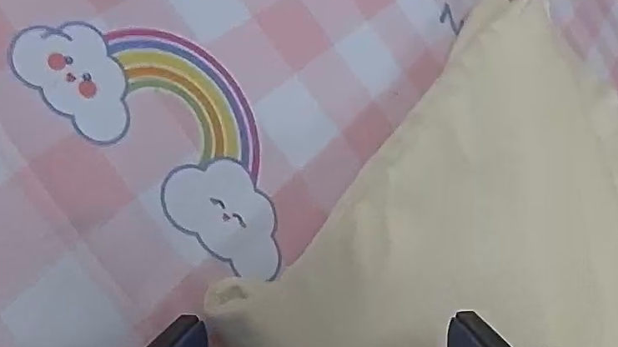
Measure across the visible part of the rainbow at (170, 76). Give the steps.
Real span ~ 6.0 cm
Edges: (123, 29), (259, 163)
Apparent span = sqrt((259 - 123)**2 + (163 - 29)**2) = 191 px
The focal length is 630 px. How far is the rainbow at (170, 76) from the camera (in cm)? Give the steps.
Depth = focal length * real span / apparent span = 630 * 6.0 / 191 = 19.8 cm
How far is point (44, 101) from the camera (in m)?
0.157
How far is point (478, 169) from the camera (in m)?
0.251
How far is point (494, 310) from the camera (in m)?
0.234
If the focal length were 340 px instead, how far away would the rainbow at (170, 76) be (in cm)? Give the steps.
Depth = focal length * real span / apparent span = 340 * 6.0 / 191 = 10.7 cm
